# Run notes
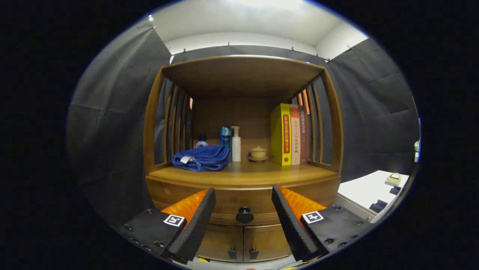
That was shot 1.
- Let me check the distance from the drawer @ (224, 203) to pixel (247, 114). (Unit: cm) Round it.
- Approximately 51 cm.
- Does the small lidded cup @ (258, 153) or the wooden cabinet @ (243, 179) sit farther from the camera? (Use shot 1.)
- The small lidded cup.
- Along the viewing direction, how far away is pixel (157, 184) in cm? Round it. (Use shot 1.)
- Approximately 25 cm.
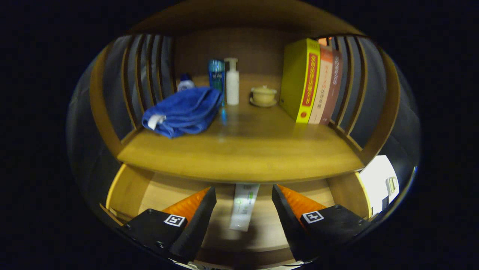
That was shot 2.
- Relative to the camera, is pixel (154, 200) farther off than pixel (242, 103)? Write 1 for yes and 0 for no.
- 0
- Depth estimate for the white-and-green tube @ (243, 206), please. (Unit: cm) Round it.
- Approximately 21 cm.
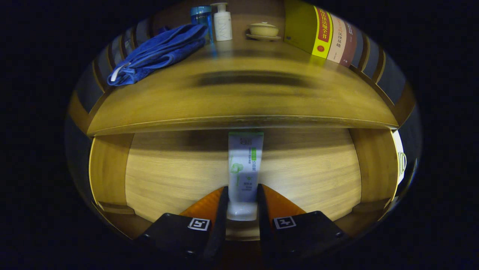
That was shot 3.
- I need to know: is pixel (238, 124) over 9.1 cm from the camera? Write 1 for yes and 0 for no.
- 0
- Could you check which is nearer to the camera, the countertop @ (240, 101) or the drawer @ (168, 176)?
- The countertop.
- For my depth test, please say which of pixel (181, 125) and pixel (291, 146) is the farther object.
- Pixel (291, 146).
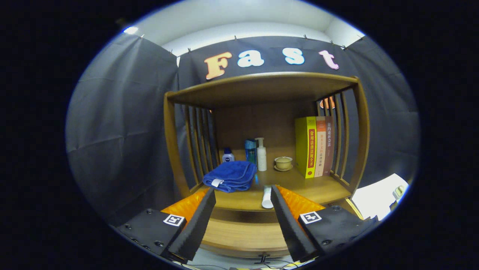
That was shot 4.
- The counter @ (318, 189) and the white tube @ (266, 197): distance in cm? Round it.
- Approximately 20 cm.
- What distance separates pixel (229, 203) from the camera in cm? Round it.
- Approximately 33 cm.
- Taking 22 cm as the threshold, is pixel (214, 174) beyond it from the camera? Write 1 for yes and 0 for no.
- 1
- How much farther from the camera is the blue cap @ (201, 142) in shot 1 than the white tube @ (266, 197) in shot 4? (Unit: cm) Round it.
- 28 cm.
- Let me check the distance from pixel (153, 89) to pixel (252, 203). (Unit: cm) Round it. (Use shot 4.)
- Approximately 104 cm.
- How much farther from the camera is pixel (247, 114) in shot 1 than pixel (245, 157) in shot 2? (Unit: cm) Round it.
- 44 cm.
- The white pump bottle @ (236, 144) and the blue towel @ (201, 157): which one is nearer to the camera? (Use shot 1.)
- The blue towel.
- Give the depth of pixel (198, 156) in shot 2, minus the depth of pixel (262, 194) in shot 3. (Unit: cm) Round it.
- 8 cm.
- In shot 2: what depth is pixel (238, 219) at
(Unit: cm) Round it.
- Approximately 19 cm.
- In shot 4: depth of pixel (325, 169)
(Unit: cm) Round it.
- Approximately 41 cm.
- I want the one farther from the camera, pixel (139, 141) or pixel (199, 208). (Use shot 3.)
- Pixel (139, 141).
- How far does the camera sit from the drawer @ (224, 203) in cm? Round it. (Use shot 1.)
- Approximately 25 cm.
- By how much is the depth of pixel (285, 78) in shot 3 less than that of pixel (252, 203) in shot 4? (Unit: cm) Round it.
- 24 cm.
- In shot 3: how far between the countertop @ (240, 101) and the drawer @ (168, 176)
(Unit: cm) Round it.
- Approximately 17 cm.
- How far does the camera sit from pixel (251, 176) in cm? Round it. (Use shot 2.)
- Approximately 16 cm.
